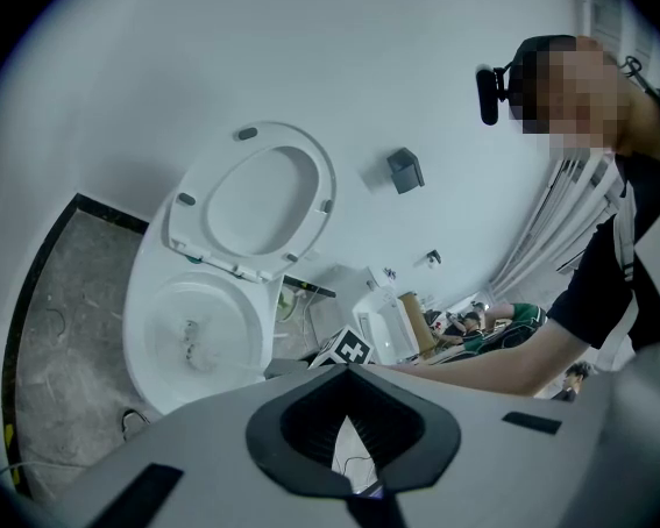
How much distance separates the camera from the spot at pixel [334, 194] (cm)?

47.0

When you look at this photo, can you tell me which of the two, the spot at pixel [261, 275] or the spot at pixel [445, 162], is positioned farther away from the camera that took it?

spot at pixel [445, 162]

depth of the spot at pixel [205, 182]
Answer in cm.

32.3

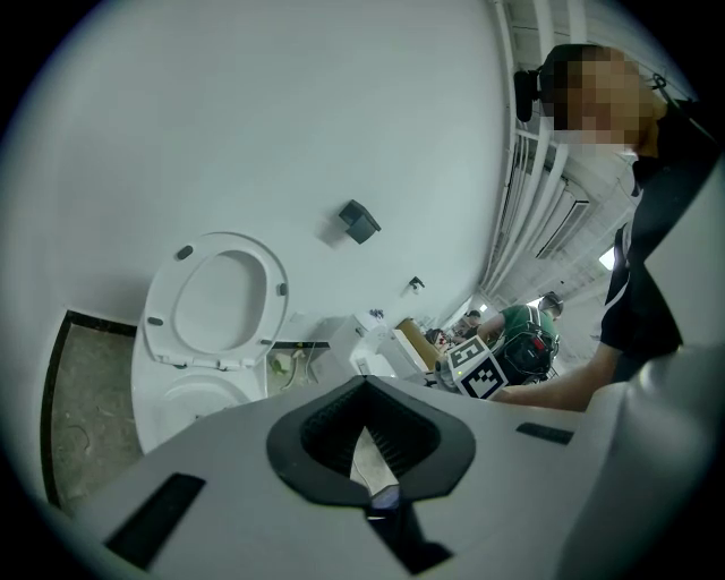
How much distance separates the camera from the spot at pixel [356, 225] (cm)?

75.9

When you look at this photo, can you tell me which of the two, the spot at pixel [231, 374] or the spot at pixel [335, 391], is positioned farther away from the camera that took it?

spot at pixel [231, 374]

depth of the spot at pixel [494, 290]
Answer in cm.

440.8

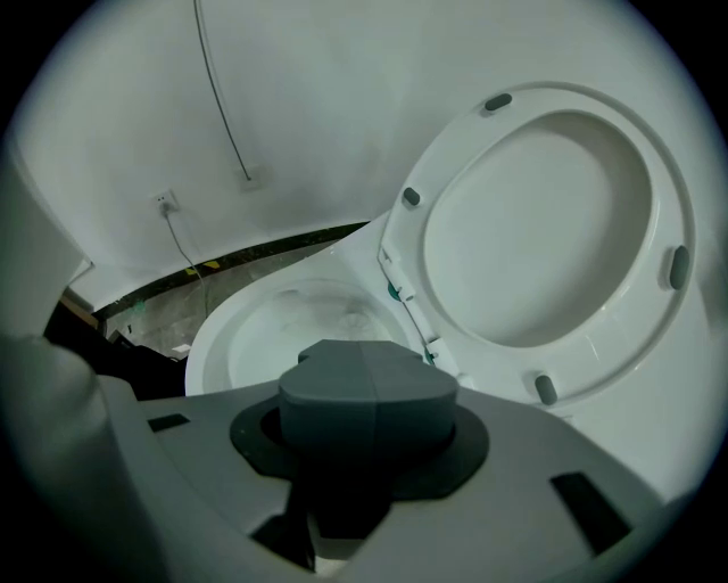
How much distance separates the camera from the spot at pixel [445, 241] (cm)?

23.8

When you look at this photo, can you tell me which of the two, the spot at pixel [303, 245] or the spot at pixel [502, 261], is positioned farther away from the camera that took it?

spot at pixel [303, 245]

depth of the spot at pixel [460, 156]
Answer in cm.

18.5

